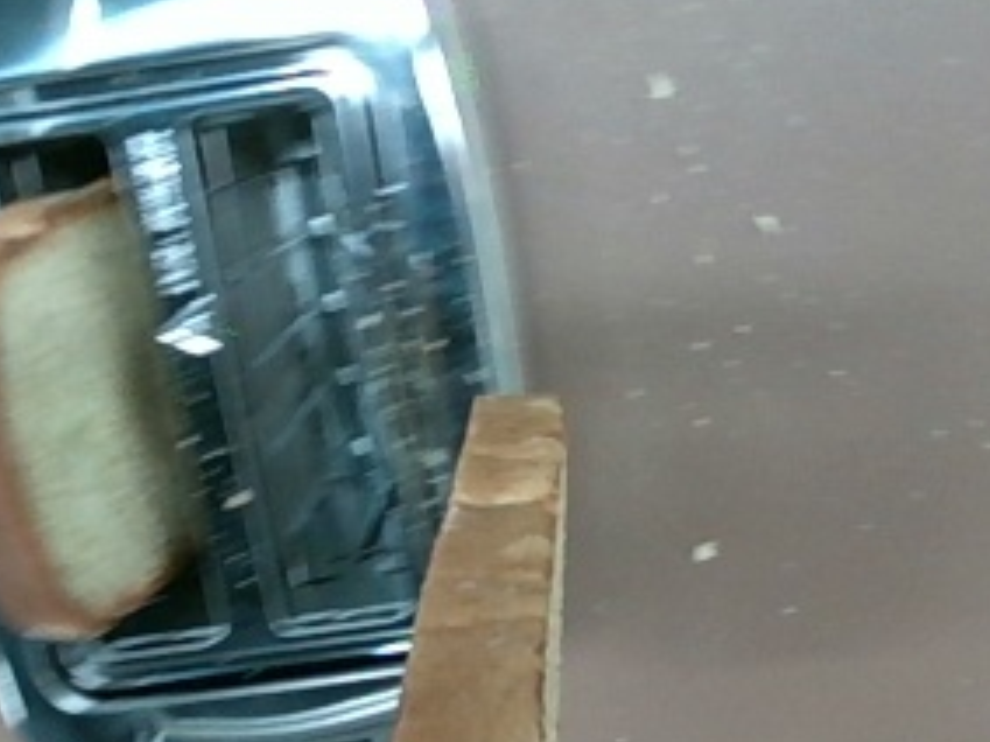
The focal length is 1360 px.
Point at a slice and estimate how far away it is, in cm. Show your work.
Pixel: (78, 495)
Opposite edges: (11, 203), (105, 627)
Size in the image = √((105 - 11)² + (627 - 203)²) = 434 px
Real size ≈ 10.7 cm
Depth = focal length × real size / size in the image = 1360 × 10.7 / 434 = 33.5 cm
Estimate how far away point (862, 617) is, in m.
0.561
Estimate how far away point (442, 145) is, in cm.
33.8
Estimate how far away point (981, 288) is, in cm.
52.8
